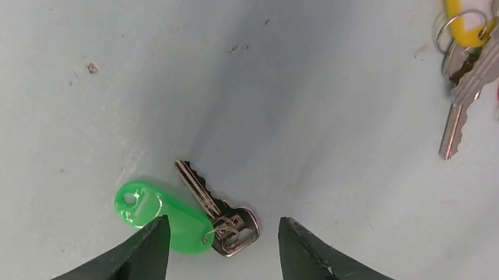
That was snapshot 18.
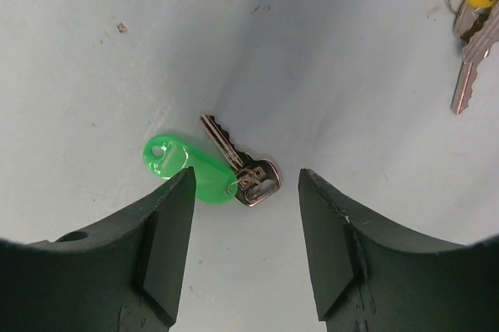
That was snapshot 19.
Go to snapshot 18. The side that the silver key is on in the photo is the right.
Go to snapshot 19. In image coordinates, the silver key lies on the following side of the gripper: right.
